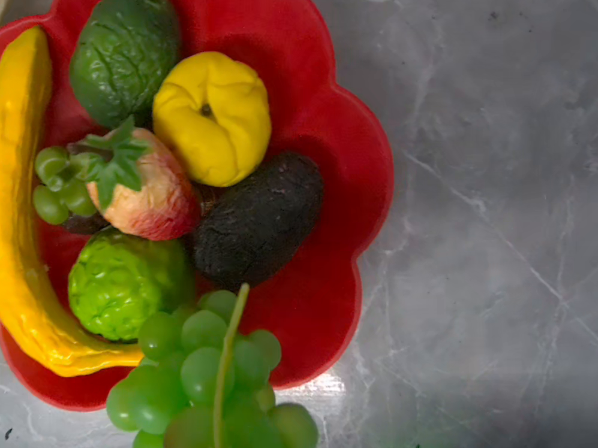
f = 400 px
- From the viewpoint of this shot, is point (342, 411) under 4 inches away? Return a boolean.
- false
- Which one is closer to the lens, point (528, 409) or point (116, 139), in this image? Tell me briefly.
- Looks like point (116, 139).
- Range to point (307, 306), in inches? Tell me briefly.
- Maybe 9.5 inches.
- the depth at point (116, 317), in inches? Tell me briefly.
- Estimated at 7.7 inches.
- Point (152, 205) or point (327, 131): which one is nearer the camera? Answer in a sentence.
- It's point (152, 205).
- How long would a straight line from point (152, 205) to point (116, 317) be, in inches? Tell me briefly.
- Estimated: 2.5 inches.
